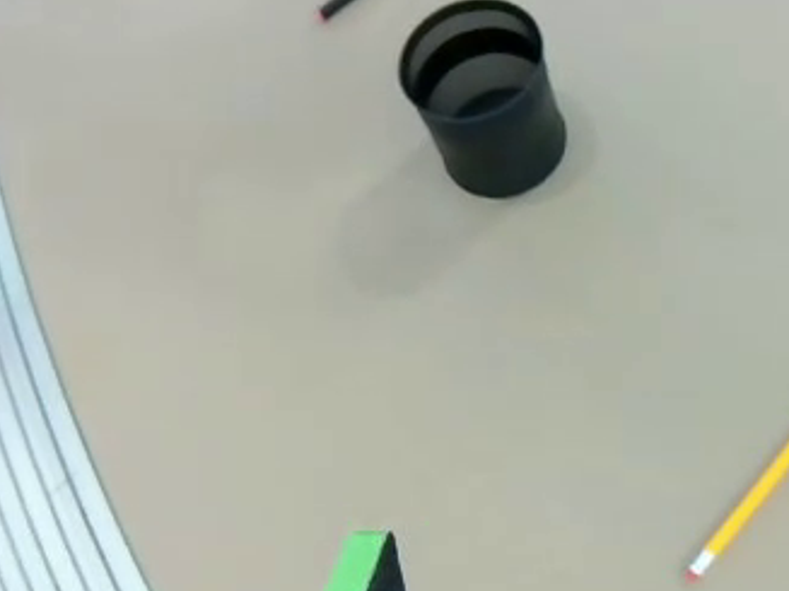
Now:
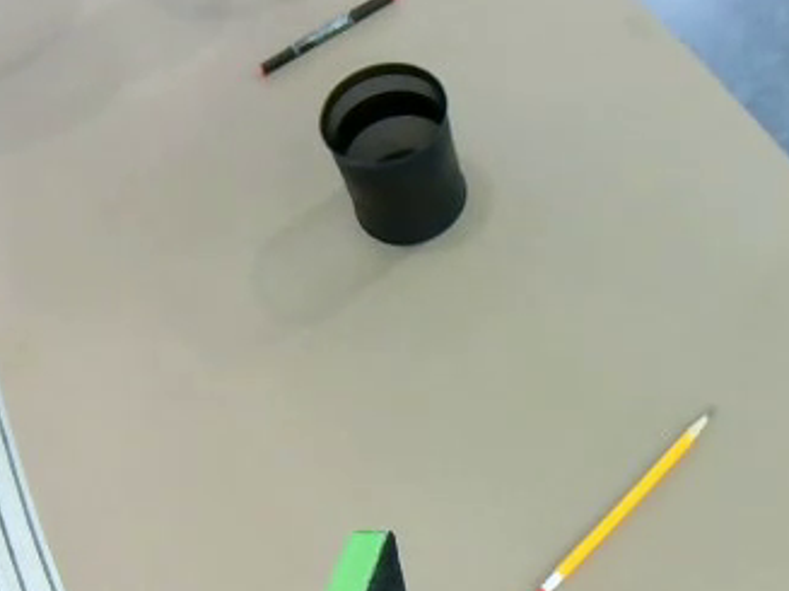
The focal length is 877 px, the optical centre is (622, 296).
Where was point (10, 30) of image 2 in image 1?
[37, 2]
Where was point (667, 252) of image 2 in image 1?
out of view
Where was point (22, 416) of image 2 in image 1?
[100, 425]
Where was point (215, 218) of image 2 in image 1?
[288, 184]
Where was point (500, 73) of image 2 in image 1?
out of view
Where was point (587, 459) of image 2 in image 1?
[730, 423]
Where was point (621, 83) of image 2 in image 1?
out of view
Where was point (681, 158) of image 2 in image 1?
out of view
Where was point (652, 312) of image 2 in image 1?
[786, 252]
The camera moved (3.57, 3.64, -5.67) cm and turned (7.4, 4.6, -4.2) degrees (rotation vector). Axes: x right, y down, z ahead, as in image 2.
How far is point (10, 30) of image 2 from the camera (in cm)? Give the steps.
Match in image 1: (37, 2)
Lens distortion: too large to triangulate
Depth by eye ≈ 69.4 cm
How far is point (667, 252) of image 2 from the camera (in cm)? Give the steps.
Match in image 1: out of view, so can't triangulate
Depth by eye ≈ 60.1 cm
